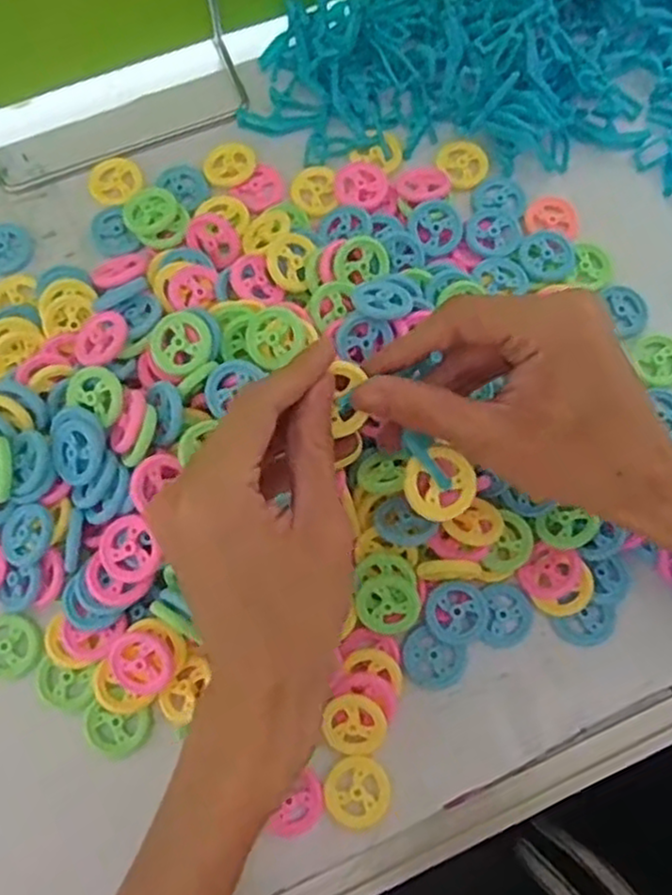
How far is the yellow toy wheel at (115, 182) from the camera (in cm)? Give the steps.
Edges: (87, 183), (144, 183)
Physical size ≈ 3.2 cm
Apparent size = 144 - 87 = 57 px
Focal length ≈ 720 px
Distance from the camera = focal length * physical size / apparent size = 720 * 3.2 / 57 = 40.4 cm
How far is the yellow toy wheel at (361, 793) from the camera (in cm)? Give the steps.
Edges: (357, 755), (357, 831)
Physical size ≈ 3.4 cm
Apparent size = 831 - 755 = 76 px
Distance from the camera = focal length * physical size / apparent size = 720 * 3.4 / 76 = 32.2 cm
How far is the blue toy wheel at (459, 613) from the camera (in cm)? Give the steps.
Edges: (455, 582), (455, 645)
Physical size ≈ 3.0 cm
Apparent size = 645 - 582 = 63 px
Distance from the camera = focal length * physical size / apparent size = 720 * 3.0 / 63 = 34.3 cm
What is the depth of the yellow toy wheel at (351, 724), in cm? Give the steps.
Edges: (321, 725), (388, 725)
Physical size ≈ 3.0 cm
Apparent size = 388 - 321 = 67 px
Distance from the camera = focal length * physical size / apparent size = 720 * 3.0 / 67 = 32.2 cm
